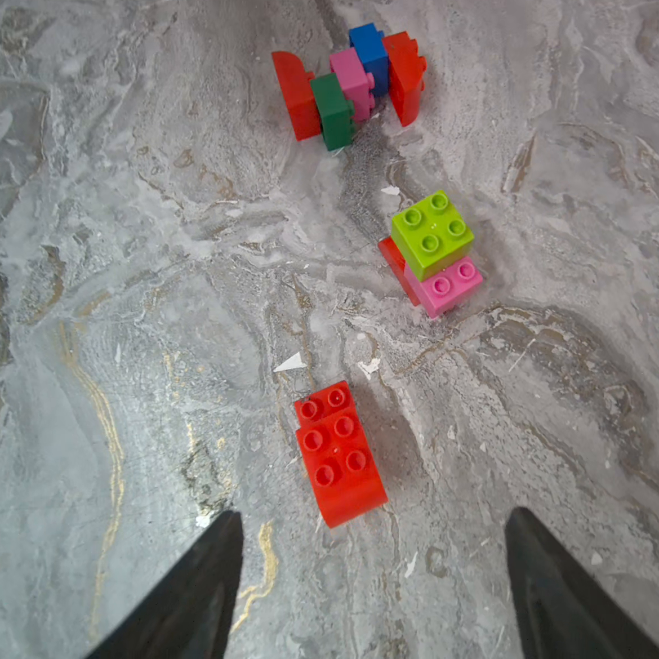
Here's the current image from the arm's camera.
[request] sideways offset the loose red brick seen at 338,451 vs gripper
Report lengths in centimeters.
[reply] 2 centimeters to the left
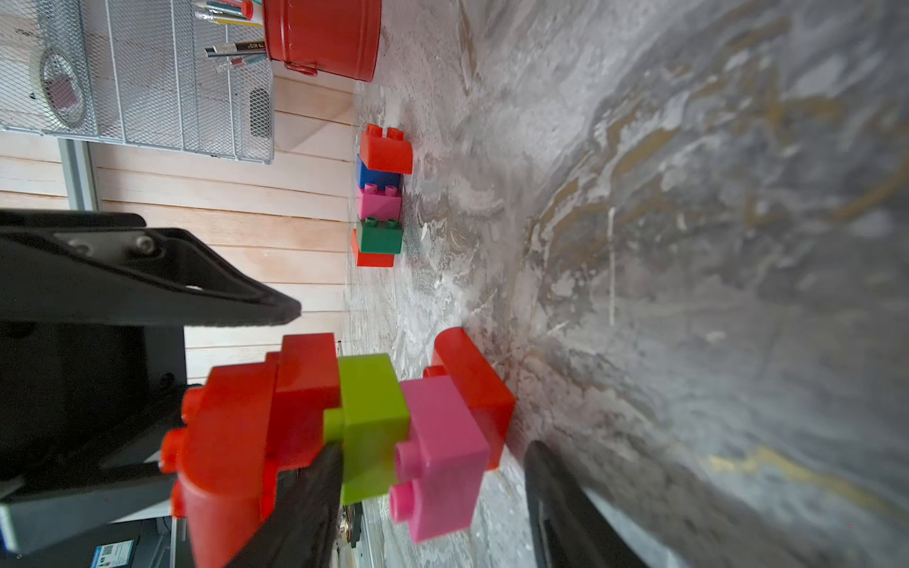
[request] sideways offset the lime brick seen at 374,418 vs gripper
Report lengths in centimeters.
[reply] 2 centimeters to the left
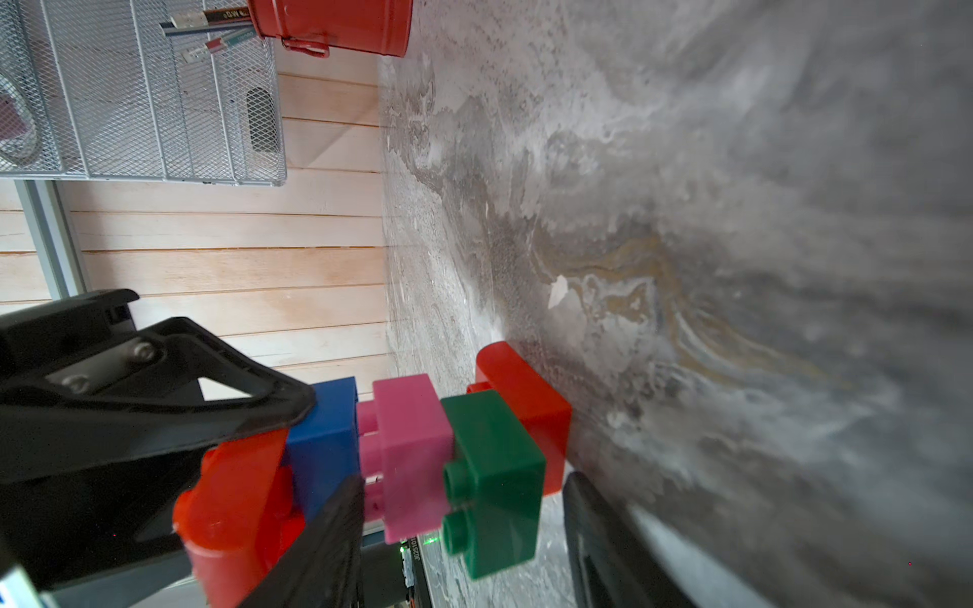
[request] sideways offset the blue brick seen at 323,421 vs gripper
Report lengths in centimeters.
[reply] 4 centimeters to the left
